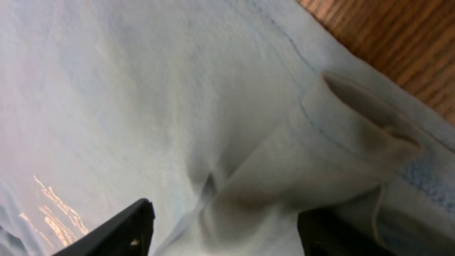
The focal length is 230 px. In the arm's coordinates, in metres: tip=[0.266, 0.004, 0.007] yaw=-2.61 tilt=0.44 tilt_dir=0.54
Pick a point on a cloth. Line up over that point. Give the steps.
Cloth: at (168, 95)
Spot straight below the gripper: (238, 190)
Error right in the image ≈ -0.039 m
Error up in the image ≈ 0.039 m
Image right, in the arm's axes = (cos(yaw), sin(yaw)) = (cos(-2.61), sin(-2.61)) = (-0.862, -0.507)
Image up, in the arm's axes = (-sin(yaw), cos(yaw)) = (0.507, -0.862)
Move = error right × image right + error up × image up = -0.039 × (-0.862, -0.507) + 0.039 × (0.507, -0.862) = (0.053, -0.014) m
Goal = tip + move = (0.266, 0.004) + (0.053, -0.014) = (0.319, -0.010) m
Length of the move = √(0.053² + (-0.014)²) = 0.055 m
Already lined up (within 0.02 m)? 0.055 ≥ 0.02, so no
